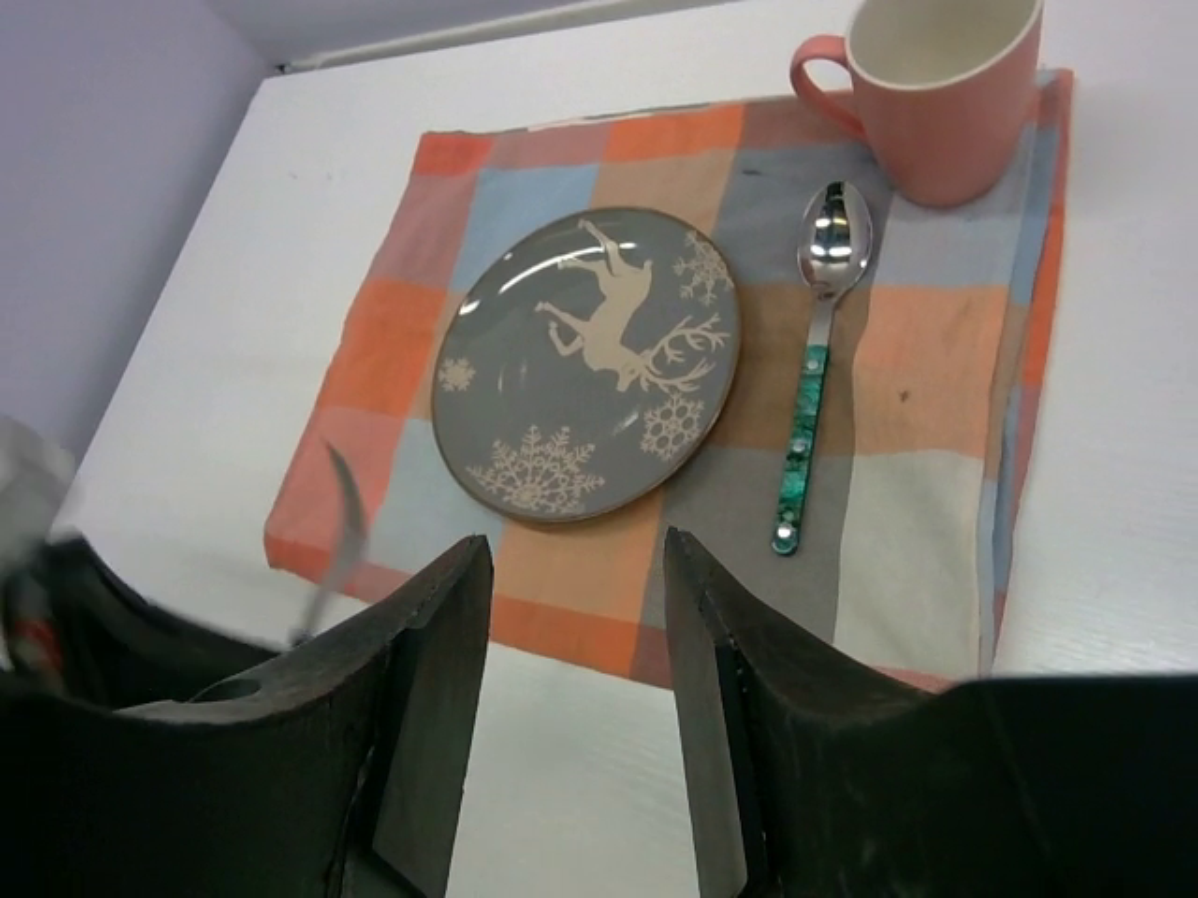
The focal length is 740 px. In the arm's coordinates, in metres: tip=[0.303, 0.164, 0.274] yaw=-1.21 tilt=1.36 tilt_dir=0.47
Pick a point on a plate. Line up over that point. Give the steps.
Plate: pixel (581, 356)
Spot straight below the gripper: (821, 700)
Error right in the picture: about -0.118 m
Error up in the picture: about 0.214 m
Picture right, in the arm's axes = (cos(yaw), sin(yaw)) = (cos(-1.21), sin(-1.21)) = (0.353, -0.936)
Picture up, in the arm's axes = (-sin(yaw), cos(yaw)) = (0.936, 0.353)
Move = error right * picture right + error up * picture up = -0.118 * (0.353, -0.936) + 0.214 * (0.936, 0.353) = (0.159, 0.186) m
New position = tip + move = (0.303, 0.164) + (0.159, 0.186) = (0.462, 0.350) m
Length of the move = sqrt(0.159^2 + 0.186^2) = 0.245 m
Lined up before moving (within 0.02 m)? 0.245 >= 0.02, so no
